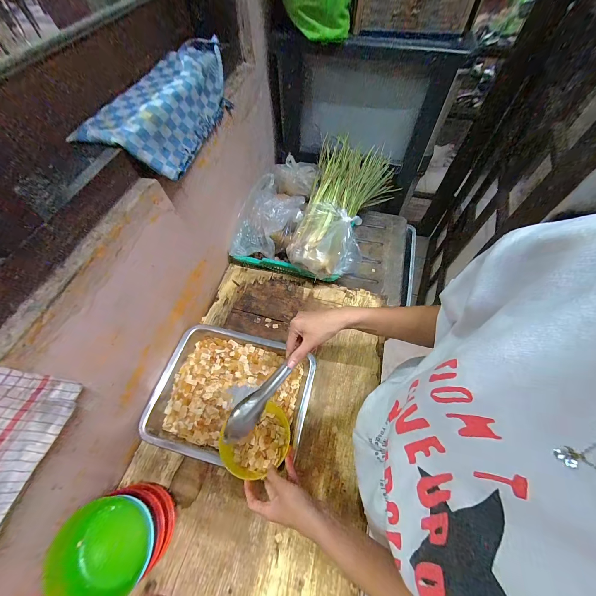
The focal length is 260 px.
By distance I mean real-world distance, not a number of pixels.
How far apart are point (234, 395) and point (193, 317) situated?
215mm

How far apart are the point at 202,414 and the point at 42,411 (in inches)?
10.34

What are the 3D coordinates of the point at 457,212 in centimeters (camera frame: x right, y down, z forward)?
(106.9, -56.9, 174.7)

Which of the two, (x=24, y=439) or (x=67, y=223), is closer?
(x=24, y=439)

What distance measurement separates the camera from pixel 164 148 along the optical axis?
16.40 inches

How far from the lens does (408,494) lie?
26.1 cm

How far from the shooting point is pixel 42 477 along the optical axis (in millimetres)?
329

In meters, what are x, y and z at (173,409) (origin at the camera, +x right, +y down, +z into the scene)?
(-0.248, 0.223, 0.522)

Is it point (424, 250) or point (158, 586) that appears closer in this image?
point (158, 586)

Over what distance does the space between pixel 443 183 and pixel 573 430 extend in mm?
1797

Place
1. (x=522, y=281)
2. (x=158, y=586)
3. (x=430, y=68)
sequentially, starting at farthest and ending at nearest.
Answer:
(x=430, y=68), (x=158, y=586), (x=522, y=281)

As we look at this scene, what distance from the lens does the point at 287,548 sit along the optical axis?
1.424 ft

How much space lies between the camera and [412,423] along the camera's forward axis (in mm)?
269

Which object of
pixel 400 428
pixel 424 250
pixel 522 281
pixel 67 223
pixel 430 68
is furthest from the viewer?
pixel 424 250

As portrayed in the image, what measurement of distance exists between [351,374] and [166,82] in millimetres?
662

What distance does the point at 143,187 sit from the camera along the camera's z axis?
15.68 inches

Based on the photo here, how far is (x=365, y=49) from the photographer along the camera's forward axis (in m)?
0.614

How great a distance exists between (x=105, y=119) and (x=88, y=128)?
33 millimetres

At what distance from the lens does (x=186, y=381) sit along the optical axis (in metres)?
0.544

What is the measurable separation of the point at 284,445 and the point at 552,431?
0.367 meters

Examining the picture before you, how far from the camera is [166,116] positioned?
42.5 centimetres

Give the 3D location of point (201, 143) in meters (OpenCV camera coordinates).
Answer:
(-0.178, -0.286, 0.483)
